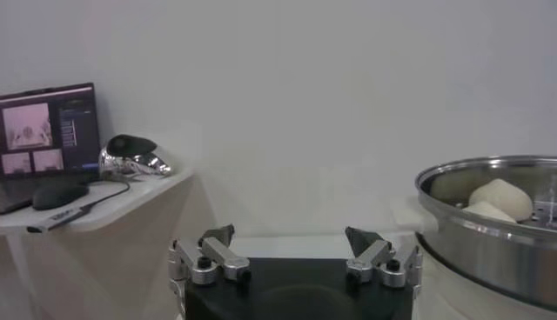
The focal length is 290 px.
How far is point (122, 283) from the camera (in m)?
0.879
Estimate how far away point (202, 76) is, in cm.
72.4
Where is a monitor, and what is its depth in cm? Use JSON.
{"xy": [49, 128], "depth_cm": 78.8}
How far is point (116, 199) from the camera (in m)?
0.549
